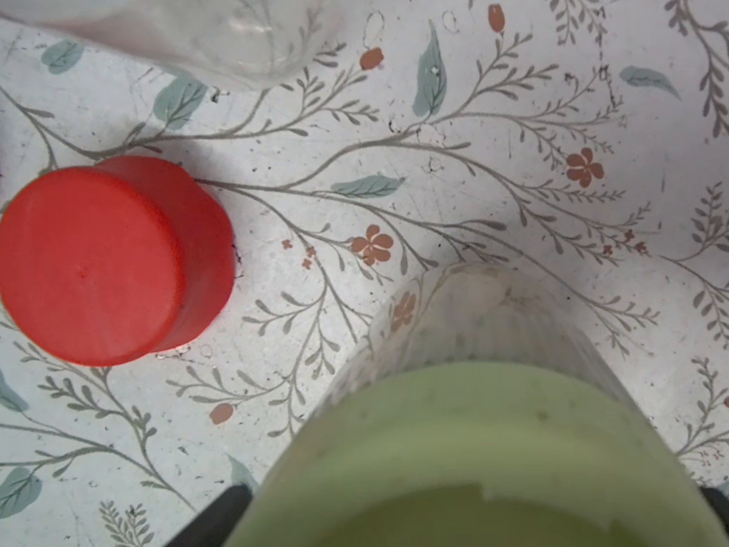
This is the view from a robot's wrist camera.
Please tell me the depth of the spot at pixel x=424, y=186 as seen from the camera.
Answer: ~18.8 centimetres
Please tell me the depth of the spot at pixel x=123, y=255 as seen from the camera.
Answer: ~18.4 centimetres
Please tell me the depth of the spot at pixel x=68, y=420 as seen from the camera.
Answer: ~23.8 centimetres
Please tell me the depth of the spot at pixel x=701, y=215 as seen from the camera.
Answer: ~16.5 centimetres
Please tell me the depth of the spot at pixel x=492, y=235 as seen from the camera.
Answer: ~18.5 centimetres
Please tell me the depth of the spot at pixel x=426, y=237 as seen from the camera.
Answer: ~19.1 centimetres
